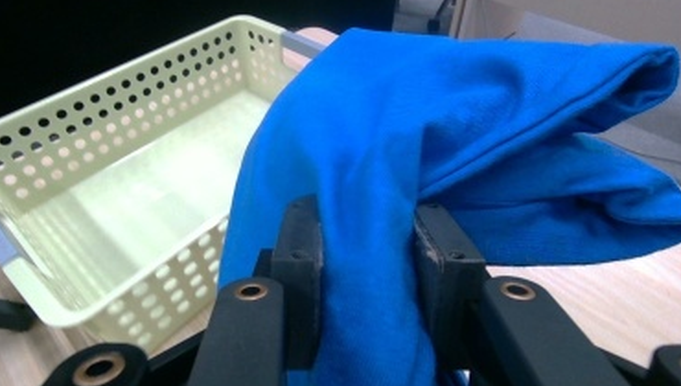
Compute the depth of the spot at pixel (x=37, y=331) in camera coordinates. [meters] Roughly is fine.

roughly 0.27m

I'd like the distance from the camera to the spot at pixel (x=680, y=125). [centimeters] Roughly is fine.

roughly 157cm

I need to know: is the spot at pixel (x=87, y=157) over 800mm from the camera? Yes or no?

no

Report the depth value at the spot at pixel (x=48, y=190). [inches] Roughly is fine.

roughly 14in

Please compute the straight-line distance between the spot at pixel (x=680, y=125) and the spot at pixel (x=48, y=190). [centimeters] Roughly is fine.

roughly 199cm

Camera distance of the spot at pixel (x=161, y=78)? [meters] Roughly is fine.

roughly 0.38m

